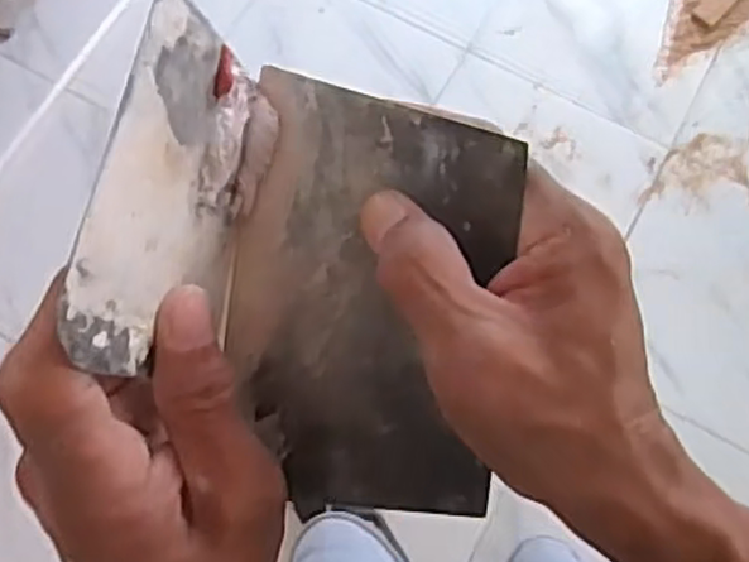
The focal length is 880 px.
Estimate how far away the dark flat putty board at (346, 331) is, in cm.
28.1
